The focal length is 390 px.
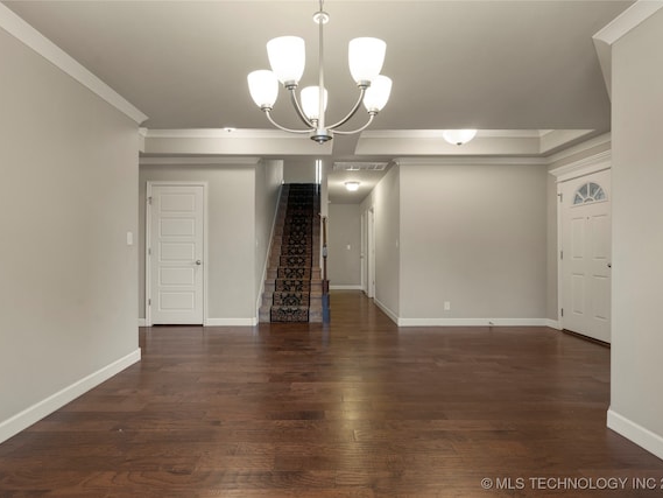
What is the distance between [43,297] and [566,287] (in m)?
5.87

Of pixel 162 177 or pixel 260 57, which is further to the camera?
pixel 162 177

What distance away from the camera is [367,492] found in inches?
70.1

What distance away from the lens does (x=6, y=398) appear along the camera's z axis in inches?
87.0

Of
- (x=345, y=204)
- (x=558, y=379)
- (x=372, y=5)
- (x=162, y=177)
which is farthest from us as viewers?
(x=345, y=204)

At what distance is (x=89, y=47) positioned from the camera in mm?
2582

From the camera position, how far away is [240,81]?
3136mm

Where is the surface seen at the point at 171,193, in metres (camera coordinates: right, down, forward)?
(-2.33, -0.82, 5.59)

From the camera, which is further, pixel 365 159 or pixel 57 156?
pixel 365 159

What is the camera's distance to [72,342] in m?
2.81

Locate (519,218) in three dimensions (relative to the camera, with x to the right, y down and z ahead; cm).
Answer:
(273, -44, 573)

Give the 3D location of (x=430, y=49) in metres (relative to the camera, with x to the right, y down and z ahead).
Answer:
(0.67, -1.36, 2.66)

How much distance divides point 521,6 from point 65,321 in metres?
3.56

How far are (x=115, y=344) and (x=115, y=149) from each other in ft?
5.72

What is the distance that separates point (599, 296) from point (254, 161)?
15.7 ft

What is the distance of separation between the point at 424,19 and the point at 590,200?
382 cm

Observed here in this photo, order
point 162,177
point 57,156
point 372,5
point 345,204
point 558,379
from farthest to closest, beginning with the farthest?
1. point 345,204
2. point 162,177
3. point 558,379
4. point 57,156
5. point 372,5

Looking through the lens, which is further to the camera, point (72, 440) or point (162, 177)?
point (162, 177)

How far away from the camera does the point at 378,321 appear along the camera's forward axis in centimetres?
608

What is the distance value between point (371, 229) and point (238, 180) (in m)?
4.08

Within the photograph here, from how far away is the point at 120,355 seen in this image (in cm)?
349

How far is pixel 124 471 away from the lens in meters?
1.92

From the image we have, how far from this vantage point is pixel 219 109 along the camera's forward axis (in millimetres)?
3730
